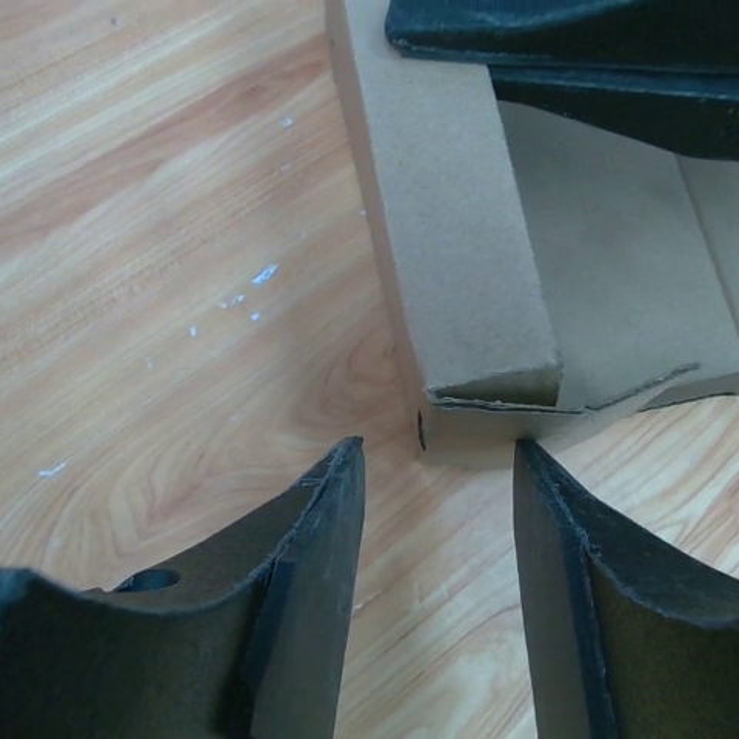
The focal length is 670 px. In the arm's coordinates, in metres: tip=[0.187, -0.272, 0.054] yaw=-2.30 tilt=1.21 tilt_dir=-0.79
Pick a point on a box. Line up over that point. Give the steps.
Box: pixel (596, 280)
Where the gripper would land: (436, 453)
Gap right in the image ≈ 0.057 m
Gap up in the image ≈ 0.067 m
Image right, in the arm's axes = (cos(yaw), sin(yaw)) = (cos(-2.30), sin(-2.30)) = (-0.666, -0.746)
Image up, in the arm's axes = (-sin(yaw), cos(yaw)) = (0.746, -0.666)
Move = gap right * image right + gap up * image up = 0.057 * (-0.666, -0.746) + 0.067 * (0.746, -0.666) = (0.012, -0.087) m
Target = tip + move = (0.187, -0.272) + (0.012, -0.087) = (0.199, -0.359) m
Distance to move = sqrt(0.012^2 + (-0.087)^2) = 0.088 m
Lined up before moving (within 0.02 m)? 0.088 >= 0.02, so no
